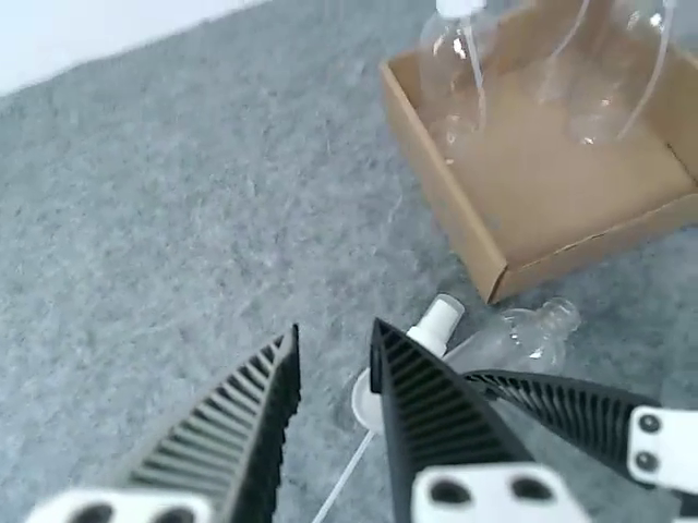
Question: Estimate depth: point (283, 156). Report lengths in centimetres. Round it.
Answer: Point (283, 156) sits about 37 centimetres away.

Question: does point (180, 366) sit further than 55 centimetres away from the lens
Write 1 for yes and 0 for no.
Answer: 0

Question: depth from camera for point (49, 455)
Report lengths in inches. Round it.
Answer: It's 12 inches away.

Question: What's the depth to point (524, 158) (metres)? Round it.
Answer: 0.36 metres from the camera.

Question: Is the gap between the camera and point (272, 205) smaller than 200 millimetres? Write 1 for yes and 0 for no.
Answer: 0

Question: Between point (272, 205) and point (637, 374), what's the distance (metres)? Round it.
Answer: Somewhere around 0.25 metres.

